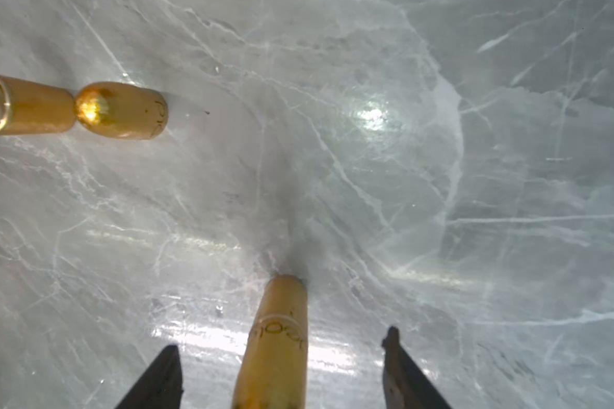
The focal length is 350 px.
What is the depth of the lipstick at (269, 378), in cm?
9.1
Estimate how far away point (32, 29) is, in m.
0.15
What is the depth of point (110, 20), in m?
0.14
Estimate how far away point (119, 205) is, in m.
0.15
